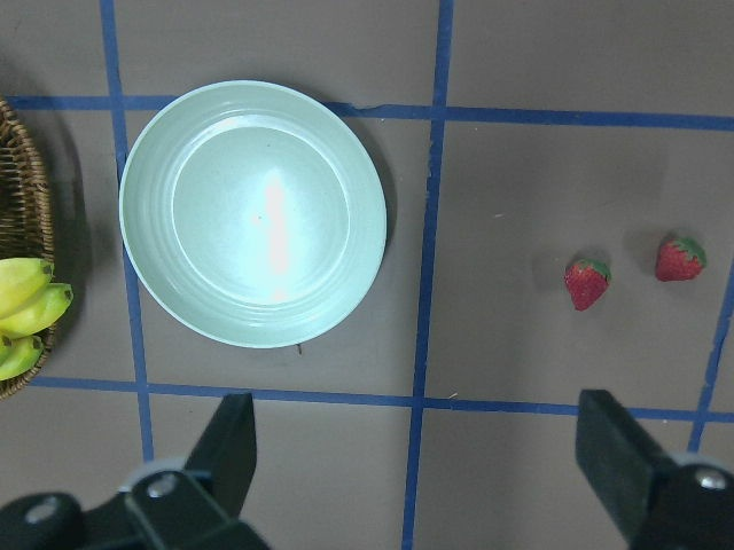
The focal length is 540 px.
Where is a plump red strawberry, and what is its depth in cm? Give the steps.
Location: (587, 277)
Opposite edges: (570, 296), (602, 263)
Size in the image = √((602 - 570)² + (296 - 263)²) = 46 px
Real size ≈ 3.3 cm
Distance = focal length · real size / size in the image = 540 · 3.3 / 46 = 38.7 cm
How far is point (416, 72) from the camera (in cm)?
38.3
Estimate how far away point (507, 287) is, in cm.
42.7
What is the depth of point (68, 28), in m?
0.38
